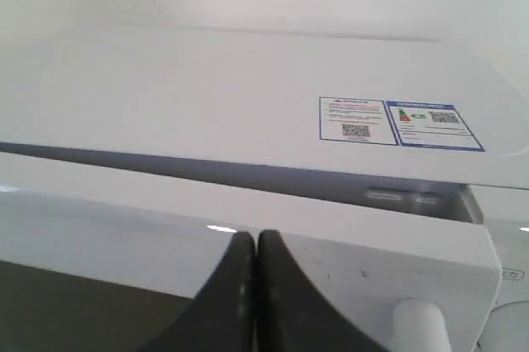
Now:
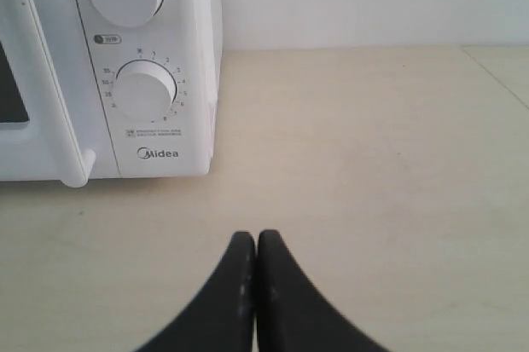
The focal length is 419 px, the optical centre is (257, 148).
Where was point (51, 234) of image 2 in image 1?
out of view
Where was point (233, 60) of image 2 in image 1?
hidden
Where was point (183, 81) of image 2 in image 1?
out of view
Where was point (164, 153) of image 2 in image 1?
out of view
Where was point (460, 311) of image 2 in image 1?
out of view
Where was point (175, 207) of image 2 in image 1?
out of view
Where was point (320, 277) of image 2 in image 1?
out of view
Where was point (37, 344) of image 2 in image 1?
out of view
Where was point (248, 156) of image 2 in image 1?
out of view
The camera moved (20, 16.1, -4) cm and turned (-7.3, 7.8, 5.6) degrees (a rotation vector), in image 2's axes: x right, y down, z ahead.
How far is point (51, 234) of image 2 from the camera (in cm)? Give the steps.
In image 1: out of view, so can't triangulate
Depth ~ 35.1 cm
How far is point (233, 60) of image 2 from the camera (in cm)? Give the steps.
In image 1: hidden, so can't triangulate
Depth ~ 63.9 cm
